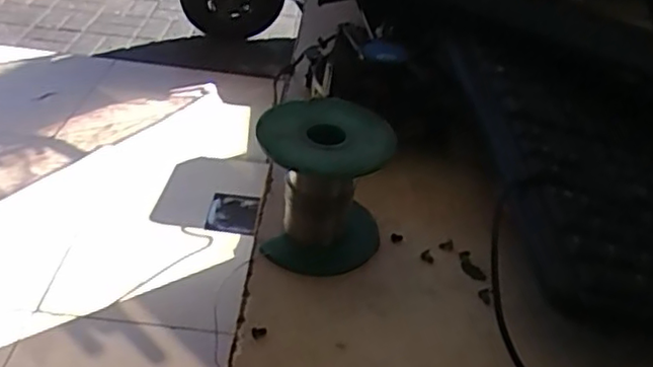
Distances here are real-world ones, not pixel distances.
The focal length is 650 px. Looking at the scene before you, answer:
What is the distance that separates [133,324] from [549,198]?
3.457 ft

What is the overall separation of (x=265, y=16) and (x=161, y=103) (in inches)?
18.86

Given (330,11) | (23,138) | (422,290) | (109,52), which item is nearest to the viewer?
(422,290)

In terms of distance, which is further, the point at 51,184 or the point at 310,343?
the point at 51,184

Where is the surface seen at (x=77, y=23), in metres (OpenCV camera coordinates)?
(-0.792, -0.507, 2.061)

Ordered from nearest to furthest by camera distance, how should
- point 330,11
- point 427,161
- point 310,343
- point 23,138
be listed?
point 310,343
point 427,161
point 330,11
point 23,138

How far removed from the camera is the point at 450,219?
373 mm

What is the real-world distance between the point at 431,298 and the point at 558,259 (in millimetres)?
70

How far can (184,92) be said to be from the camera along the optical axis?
1.82 metres

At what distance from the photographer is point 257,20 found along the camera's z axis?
2056mm

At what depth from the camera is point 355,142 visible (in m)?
0.32

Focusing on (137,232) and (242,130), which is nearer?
(137,232)

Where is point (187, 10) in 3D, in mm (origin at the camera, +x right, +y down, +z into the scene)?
(-429, -534, 2006)

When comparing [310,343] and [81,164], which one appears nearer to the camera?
[310,343]

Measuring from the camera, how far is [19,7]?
2.08 m

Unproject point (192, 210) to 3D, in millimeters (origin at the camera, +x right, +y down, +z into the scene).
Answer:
(-297, 60, 1443)

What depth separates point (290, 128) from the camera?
1.049 ft

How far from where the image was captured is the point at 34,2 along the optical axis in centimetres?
208.9

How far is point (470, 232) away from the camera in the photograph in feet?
1.18

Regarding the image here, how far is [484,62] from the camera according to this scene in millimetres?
434

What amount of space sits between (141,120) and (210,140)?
7.57 inches

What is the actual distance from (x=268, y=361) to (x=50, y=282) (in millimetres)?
1091

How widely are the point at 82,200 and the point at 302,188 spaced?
1.20 m
